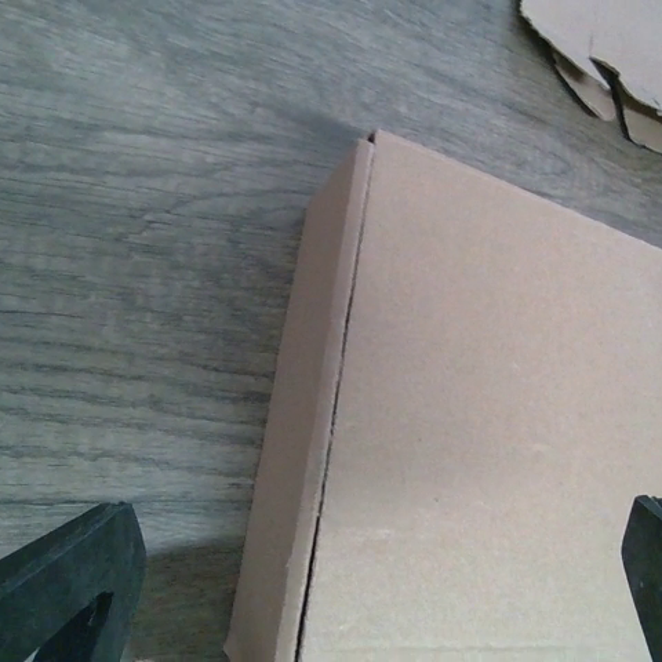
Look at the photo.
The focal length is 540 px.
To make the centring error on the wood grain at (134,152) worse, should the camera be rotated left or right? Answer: Right.
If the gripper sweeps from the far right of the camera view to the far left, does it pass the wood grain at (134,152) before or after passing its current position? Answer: After.
